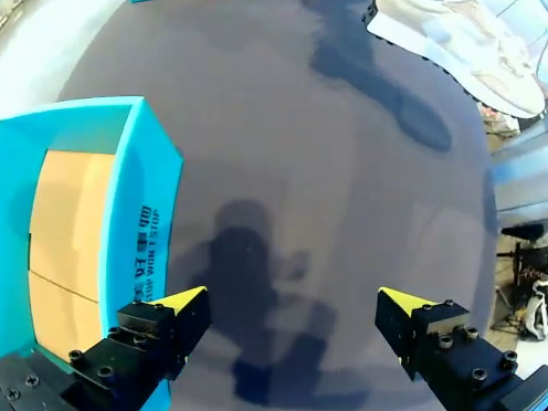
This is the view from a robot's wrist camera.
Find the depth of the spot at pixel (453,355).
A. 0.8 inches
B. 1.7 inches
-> B
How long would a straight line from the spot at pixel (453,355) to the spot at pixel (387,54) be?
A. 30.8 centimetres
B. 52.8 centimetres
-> B
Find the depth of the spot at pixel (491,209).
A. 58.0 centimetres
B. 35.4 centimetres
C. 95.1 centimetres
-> B
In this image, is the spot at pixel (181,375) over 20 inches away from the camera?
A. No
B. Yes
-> A
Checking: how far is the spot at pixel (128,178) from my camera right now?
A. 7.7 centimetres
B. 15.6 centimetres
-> B
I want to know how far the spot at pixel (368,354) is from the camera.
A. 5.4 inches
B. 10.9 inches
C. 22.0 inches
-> B
